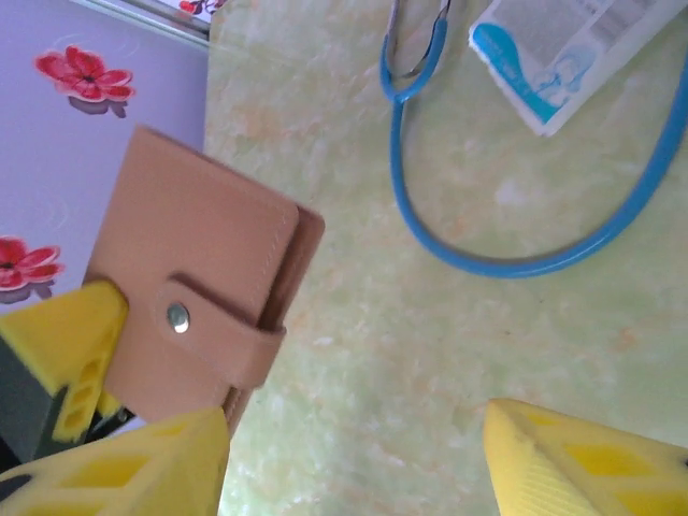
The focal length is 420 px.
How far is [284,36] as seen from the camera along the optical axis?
46.9 centimetres

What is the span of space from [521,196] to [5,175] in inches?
23.79

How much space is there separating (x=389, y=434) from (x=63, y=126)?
576 millimetres

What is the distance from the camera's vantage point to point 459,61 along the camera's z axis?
29.8cm

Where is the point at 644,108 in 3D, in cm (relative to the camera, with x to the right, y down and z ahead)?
(15.4, -7.8, 21.5)

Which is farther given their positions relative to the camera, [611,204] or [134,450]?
[611,204]

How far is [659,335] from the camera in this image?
20.7 centimetres

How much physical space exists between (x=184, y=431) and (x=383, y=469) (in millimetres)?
301

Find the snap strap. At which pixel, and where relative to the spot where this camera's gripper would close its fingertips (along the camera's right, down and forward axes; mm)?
[204, 323], offset (-50, -15, 49)

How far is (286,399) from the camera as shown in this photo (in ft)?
1.448

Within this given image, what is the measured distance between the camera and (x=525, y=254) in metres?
0.259

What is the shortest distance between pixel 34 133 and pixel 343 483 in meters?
0.571

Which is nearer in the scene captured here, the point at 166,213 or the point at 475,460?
the point at 166,213

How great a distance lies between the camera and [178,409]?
0.154 metres

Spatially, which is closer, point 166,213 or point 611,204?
point 166,213

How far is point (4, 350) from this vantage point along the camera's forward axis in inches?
5.44

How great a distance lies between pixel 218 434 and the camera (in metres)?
0.089

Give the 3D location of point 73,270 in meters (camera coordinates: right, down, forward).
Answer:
(-0.378, 0.016, 0.572)
